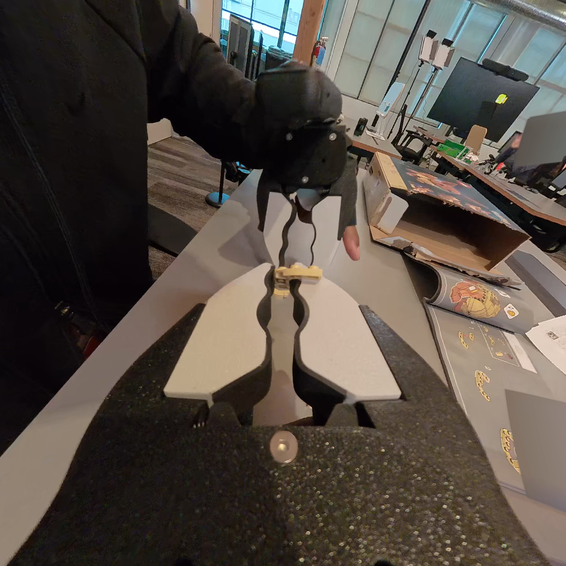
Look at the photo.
[request] If I drew a straight line from the booklet at (490, 337) to the small tan brick assembly at (298, 272), how long would it be?
[reply] 31.7 centimetres.
[request] Please tell me the depth of the small tan brick assembly at (298, 272) as seen from the camera.
[reply] 11.2 centimetres.
[request] Is the booklet at (490, 337) in front of the open cardboard box at (444, 214), as seen from the camera? Write 1 for yes and 0 for no.
[reply] 1
[request] How far is the open cardboard box at (444, 214) to the surface at (506, 369)?
[reply] 48.0 centimetres.
